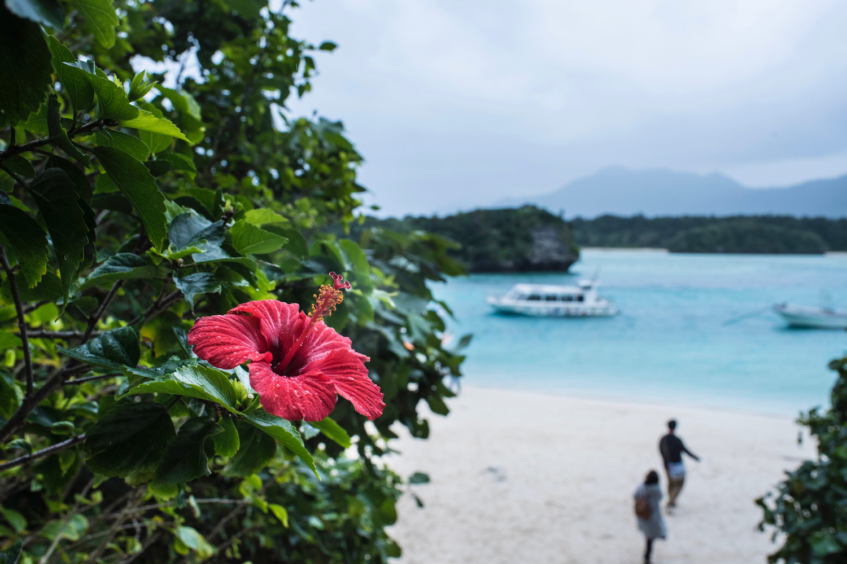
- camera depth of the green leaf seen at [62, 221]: 324 millimeters.
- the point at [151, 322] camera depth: 452 millimeters.
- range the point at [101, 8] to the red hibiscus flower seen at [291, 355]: 230 millimeters.
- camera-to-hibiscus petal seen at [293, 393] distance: 299 millimeters.
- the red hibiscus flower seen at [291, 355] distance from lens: 342 millimeters.
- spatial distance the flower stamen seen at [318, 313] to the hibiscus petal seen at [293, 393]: 75 millimeters.
